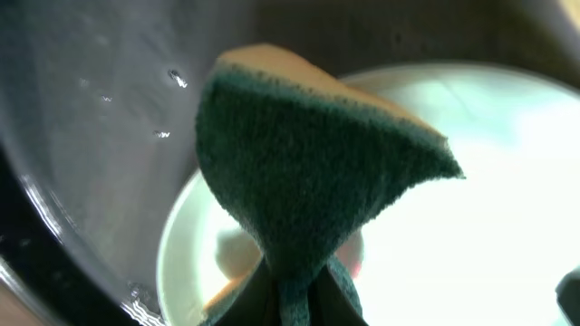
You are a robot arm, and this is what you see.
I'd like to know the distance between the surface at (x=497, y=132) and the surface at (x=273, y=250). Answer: Approximately 8.6 cm.
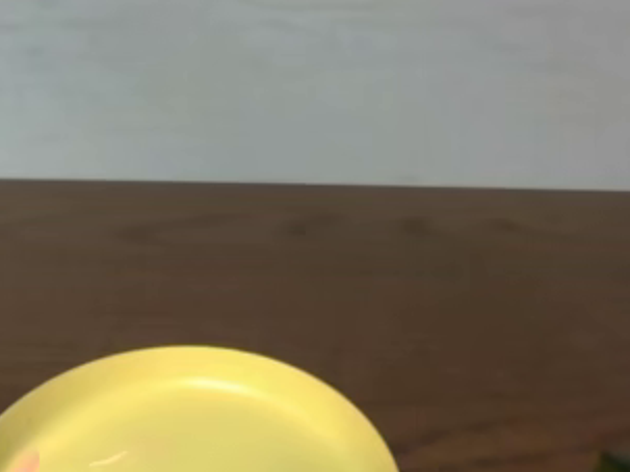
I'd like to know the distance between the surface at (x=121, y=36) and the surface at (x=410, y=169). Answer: Approximately 28.0 cm.
